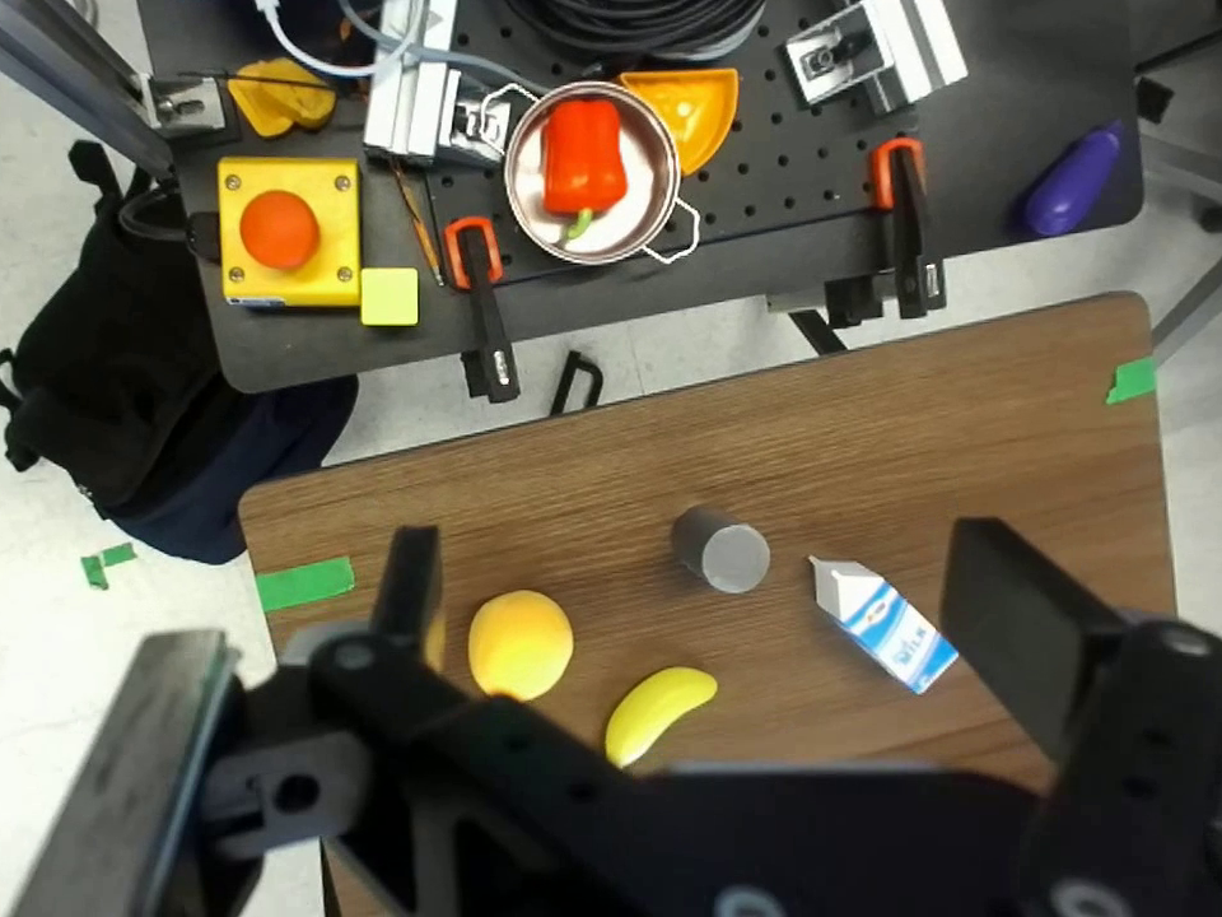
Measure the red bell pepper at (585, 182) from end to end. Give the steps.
Real size ≈ 7.1 cm
Opposite edges: (585, 99), (585, 228)
Size in the image = 228 - 99 = 129 px
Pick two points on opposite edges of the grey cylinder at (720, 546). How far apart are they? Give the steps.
Real size ≈ 4.1 cm
Opposite edges: (704, 579), (735, 519)
Size in the image = √((735 - 704)² + (579 - 519)²) = 68 px
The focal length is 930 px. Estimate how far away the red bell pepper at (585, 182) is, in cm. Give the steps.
Distance = focal length × real size / size in the image = 930 × 7.1 / 129 = 51.2 cm
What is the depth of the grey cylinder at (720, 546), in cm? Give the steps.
Distance = focal length × real size / size in the image = 930 × 4.1 / 68 = 56.1 cm
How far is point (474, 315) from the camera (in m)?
0.566
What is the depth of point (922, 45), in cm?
54.6
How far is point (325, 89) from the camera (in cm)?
54.3
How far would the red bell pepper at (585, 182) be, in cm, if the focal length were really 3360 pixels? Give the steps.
Distance = focal length × real size / size in the image = 3360 × 7.1 / 129 = 184.9 cm
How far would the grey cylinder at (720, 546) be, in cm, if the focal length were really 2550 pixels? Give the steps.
Distance = focal length × real size / size in the image = 2550 × 4.1 / 68 = 153.8 cm
